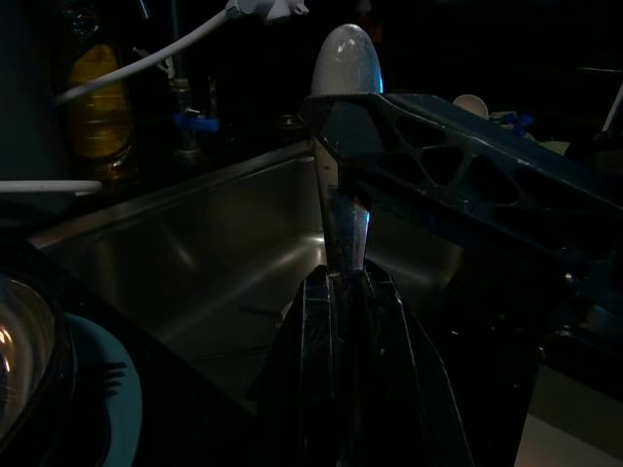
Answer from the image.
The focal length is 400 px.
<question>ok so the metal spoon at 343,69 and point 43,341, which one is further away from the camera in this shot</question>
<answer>Point 43,341.</answer>
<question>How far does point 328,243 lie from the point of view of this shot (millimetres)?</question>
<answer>102 mm.</answer>
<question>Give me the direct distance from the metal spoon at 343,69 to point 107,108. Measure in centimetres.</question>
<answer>46.2 cm.</answer>
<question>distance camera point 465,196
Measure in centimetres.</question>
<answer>8.2 cm.</answer>
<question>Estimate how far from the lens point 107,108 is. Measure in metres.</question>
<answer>0.479 m.</answer>
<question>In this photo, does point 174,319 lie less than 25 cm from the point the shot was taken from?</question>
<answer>No.</answer>
